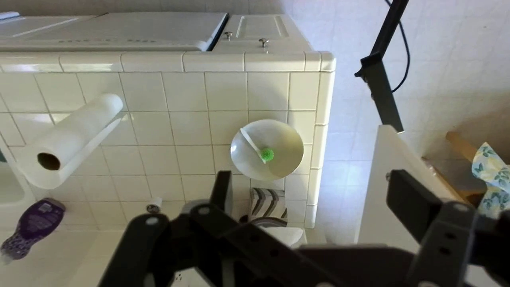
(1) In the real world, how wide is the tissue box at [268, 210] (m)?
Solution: 0.110 m
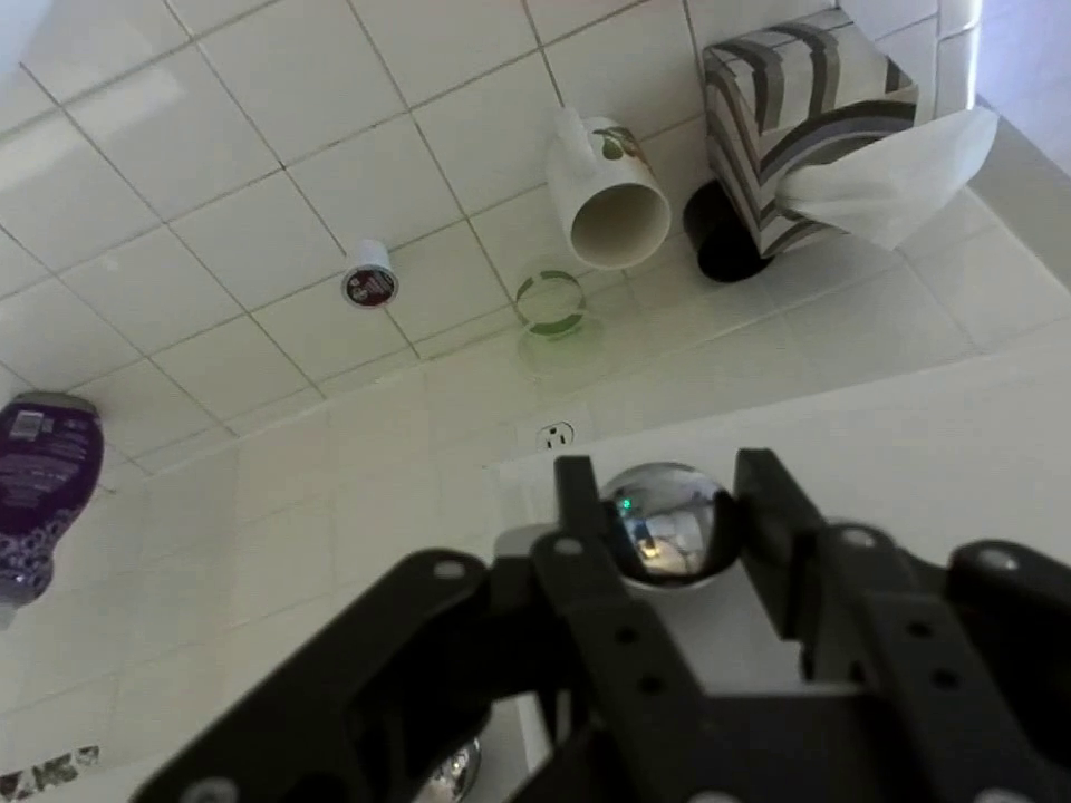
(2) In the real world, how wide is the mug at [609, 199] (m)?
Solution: 0.075 m
